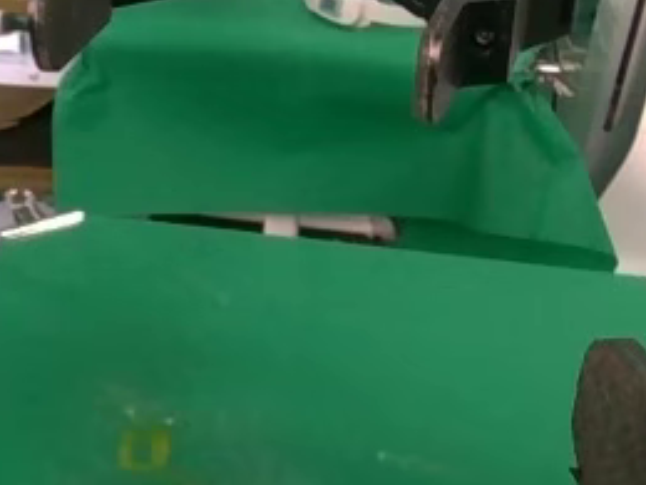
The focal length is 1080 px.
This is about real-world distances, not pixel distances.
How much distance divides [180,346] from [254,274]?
11.9 cm

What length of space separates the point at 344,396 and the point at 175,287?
0.175m

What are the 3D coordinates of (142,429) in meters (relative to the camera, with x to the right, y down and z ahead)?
(-0.120, 0.123, 0.701)

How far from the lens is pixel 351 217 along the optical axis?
4.874ft

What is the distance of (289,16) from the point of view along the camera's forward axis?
4.860ft

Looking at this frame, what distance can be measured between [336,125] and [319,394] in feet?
2.358

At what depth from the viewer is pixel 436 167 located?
1.461 meters

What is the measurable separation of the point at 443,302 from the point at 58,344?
306 millimetres

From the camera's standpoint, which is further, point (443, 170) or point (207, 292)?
point (443, 170)

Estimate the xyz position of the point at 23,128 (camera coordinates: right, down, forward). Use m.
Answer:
(-0.491, -0.187, 1.730)

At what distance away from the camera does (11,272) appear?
0.839 meters

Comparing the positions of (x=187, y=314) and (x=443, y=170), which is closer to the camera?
(x=187, y=314)

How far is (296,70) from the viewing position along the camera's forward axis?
139.9 cm

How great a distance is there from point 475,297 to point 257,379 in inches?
8.45

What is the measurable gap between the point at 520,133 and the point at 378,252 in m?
0.545

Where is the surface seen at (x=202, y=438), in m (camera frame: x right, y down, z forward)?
(-0.080, 0.129, 0.700)

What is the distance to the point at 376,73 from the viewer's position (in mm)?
1406

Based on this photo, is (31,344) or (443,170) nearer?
(31,344)

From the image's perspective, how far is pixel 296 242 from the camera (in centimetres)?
93.7

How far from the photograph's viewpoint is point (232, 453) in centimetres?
69.2

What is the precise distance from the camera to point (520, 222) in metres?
1.451
